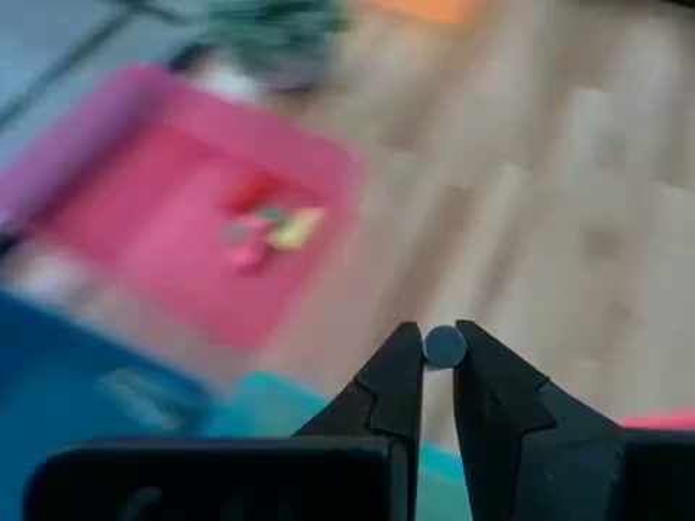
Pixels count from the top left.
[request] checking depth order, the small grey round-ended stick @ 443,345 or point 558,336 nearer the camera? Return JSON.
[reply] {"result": "small grey round-ended stick @ 443,345"}
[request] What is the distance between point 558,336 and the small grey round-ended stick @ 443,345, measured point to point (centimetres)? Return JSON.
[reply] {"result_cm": 31.8}
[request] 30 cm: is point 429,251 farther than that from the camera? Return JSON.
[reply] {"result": true}
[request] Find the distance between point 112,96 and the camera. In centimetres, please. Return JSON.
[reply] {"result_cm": 46.7}
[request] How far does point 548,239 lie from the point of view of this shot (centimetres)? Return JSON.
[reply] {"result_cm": 41.3}
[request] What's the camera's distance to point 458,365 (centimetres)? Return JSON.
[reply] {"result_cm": 8.3}
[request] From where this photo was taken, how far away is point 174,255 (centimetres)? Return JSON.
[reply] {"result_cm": 43.3}
